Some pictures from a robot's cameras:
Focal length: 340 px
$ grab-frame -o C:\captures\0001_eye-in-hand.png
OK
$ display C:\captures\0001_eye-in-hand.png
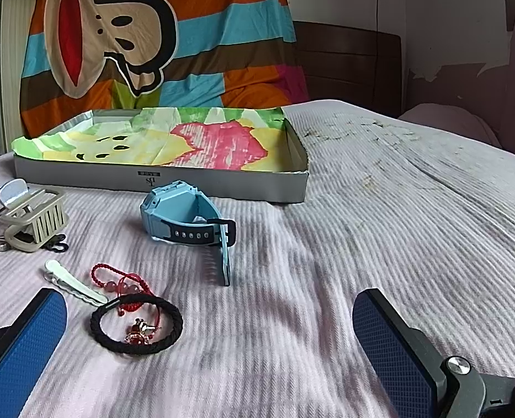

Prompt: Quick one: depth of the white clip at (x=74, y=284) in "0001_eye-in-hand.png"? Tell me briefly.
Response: Roughly 0.7 feet.

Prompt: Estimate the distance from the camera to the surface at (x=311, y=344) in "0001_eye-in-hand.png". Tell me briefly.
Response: The depth is 0.6 feet.

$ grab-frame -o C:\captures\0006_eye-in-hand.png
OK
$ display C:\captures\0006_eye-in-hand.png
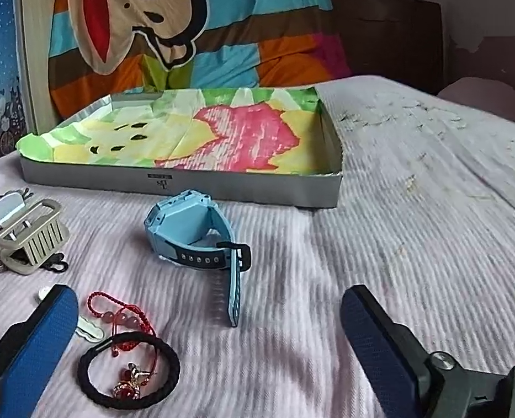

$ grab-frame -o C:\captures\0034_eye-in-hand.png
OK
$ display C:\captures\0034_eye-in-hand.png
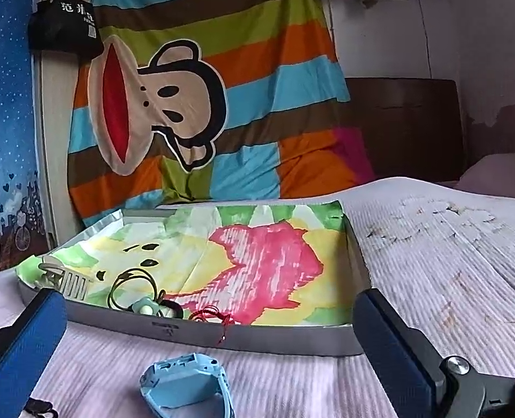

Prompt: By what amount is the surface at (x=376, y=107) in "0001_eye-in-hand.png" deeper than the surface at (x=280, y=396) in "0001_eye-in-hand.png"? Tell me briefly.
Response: 5.2 feet behind.

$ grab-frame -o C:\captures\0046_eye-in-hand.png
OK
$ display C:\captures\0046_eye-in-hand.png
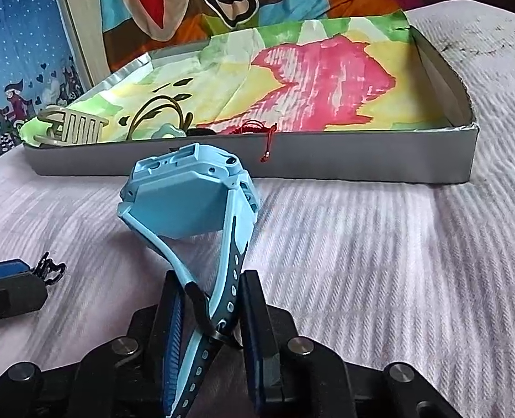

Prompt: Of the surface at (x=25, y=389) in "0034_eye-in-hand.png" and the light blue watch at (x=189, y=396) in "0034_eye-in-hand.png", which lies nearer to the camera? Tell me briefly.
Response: The nearer one is the surface at (x=25, y=389) in "0034_eye-in-hand.png".

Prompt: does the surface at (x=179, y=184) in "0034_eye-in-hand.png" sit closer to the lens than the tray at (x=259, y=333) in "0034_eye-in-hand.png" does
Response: no

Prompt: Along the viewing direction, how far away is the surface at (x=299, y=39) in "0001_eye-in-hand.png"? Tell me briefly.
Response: Roughly 5.3 feet from the viewpoint.

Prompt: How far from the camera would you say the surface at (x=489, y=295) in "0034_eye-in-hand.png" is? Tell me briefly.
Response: Somewhere near 0.8 feet.

